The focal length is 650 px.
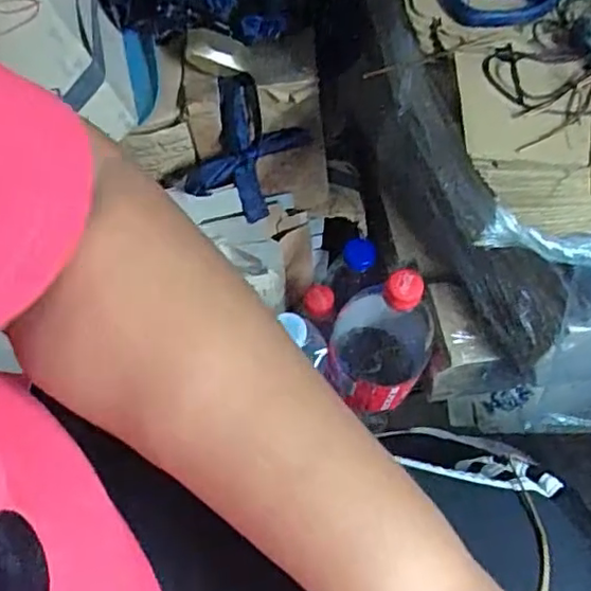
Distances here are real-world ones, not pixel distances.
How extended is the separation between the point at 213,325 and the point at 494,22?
0.306 meters

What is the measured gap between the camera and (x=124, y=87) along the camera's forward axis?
0.524 metres

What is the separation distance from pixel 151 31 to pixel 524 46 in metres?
0.298

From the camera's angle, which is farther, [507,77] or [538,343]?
[538,343]

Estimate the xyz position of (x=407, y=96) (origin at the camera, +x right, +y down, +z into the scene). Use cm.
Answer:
(7.4, -13.2, 43.4)

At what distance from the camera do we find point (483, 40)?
0.415m

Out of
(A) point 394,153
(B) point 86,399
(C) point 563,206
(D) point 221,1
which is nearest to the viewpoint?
(B) point 86,399

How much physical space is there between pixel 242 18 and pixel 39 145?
356 mm

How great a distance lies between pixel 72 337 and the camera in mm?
234

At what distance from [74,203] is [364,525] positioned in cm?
14.3

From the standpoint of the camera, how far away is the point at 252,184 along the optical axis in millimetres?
568

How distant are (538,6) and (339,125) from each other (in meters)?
0.237

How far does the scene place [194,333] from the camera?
0.773ft

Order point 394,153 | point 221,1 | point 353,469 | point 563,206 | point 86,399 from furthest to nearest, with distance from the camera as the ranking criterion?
point 394,153
point 221,1
point 563,206
point 86,399
point 353,469

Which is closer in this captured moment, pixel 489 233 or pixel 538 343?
pixel 489 233

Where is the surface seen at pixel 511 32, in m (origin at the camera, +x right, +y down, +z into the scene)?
(0.137, -0.167, 0.417)

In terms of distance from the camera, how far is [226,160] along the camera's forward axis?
1.767ft

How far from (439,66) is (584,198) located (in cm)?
12.5

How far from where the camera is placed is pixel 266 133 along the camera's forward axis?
0.542 metres

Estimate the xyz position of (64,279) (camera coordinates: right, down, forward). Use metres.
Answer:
(-0.080, -0.006, 0.227)

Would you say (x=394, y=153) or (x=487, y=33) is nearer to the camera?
(x=487, y=33)

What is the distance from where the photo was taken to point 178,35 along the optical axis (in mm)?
537

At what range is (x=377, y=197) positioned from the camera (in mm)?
666
